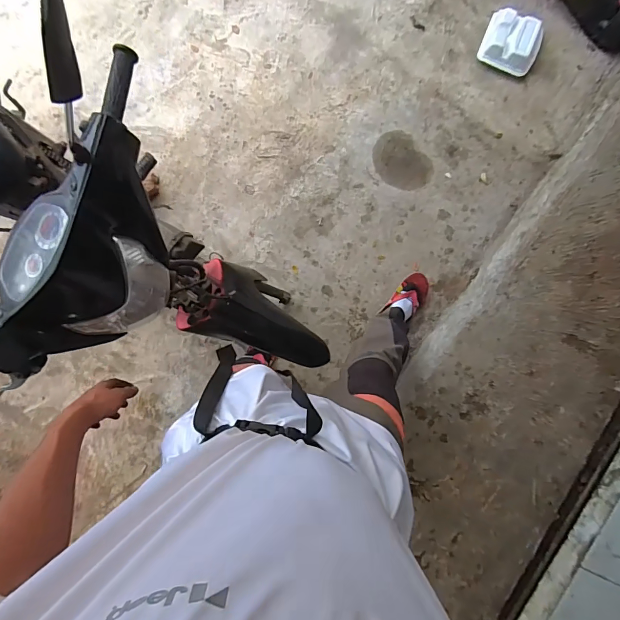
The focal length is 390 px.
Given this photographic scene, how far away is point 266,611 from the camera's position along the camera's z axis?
186 millimetres

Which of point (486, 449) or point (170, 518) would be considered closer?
point (170, 518)

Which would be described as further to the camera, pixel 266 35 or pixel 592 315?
pixel 266 35

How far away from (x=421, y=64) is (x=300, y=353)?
3.446 ft

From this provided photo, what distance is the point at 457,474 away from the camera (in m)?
1.23

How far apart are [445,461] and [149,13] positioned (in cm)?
180.3

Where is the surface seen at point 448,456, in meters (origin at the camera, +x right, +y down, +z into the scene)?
(0.439, 0.465, 1.219)

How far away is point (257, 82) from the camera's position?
4.412 feet

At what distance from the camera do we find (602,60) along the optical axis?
1277 millimetres

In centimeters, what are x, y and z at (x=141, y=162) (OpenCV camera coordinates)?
(-53.9, -46.9, 124.6)

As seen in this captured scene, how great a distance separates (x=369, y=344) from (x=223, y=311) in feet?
1.30

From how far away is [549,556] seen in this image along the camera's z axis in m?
1.22

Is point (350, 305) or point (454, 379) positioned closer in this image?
point (454, 379)

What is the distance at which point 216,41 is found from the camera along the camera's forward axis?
4.428ft

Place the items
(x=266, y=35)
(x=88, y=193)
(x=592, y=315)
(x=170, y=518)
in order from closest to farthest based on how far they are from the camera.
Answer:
1. (x=170, y=518)
2. (x=88, y=193)
3. (x=592, y=315)
4. (x=266, y=35)

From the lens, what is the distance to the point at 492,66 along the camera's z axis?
1312 millimetres

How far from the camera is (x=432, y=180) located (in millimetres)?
1325

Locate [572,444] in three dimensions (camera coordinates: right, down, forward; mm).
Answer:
(812, 416, 1198)

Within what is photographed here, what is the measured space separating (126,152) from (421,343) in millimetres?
1062

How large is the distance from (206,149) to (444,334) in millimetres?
1026

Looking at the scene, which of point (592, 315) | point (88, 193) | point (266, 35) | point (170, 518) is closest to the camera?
point (170, 518)

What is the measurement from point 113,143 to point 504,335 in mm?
1126

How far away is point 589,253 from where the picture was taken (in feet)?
3.85
